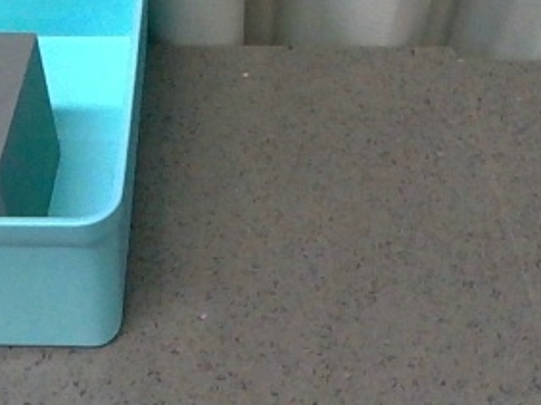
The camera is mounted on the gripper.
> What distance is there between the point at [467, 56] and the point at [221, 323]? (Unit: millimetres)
251 mm
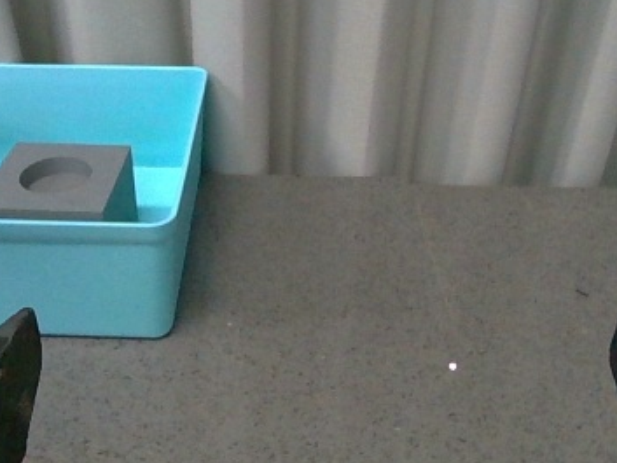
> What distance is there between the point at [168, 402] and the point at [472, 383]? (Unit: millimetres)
189 mm
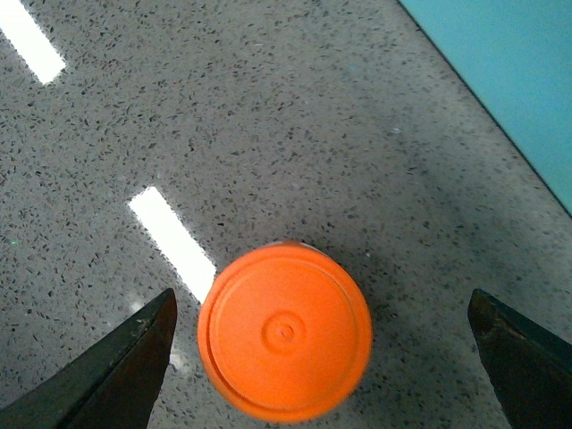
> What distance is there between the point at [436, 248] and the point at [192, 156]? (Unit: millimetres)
126 mm
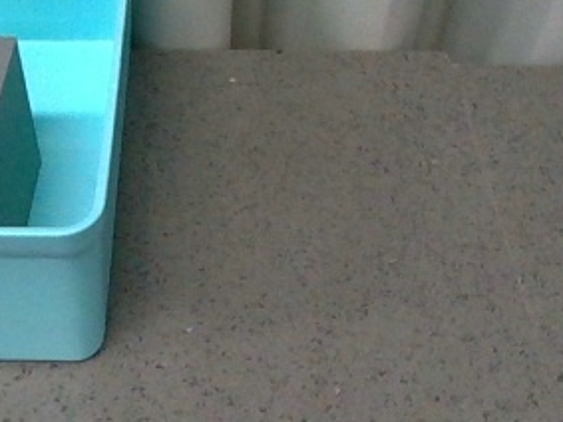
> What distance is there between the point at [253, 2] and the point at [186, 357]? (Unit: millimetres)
252 mm
